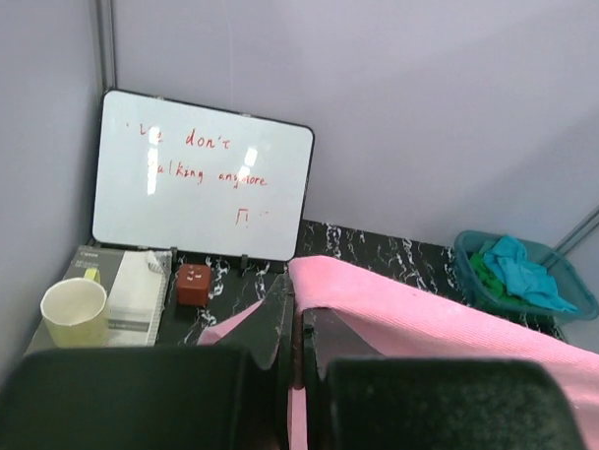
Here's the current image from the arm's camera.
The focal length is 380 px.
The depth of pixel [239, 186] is 31 in.
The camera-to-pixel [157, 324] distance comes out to 26 in.
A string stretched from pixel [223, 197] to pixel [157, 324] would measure 11 in.
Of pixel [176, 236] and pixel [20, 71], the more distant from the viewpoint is pixel [176, 236].
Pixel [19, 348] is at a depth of 24 in.
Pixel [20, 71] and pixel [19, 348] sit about 16 in from each other.
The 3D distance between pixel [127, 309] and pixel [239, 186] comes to 12 in.
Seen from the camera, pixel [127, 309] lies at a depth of 27 in.
